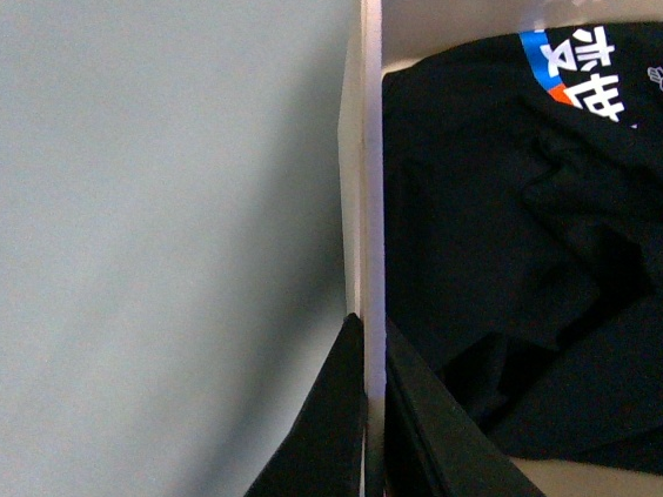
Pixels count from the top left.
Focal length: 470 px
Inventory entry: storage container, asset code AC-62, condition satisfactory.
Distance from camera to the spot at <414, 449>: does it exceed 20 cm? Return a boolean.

false

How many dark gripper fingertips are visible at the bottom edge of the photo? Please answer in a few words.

Two fingertips.

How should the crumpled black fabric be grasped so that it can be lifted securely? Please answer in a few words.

Pinch a raised fold firmly.

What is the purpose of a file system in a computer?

A file system organises how data is stored and retrieved on a storage device.

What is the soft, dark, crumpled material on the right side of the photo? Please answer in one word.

Fabric

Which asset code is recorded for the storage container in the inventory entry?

The recorded asset code is AC-62.

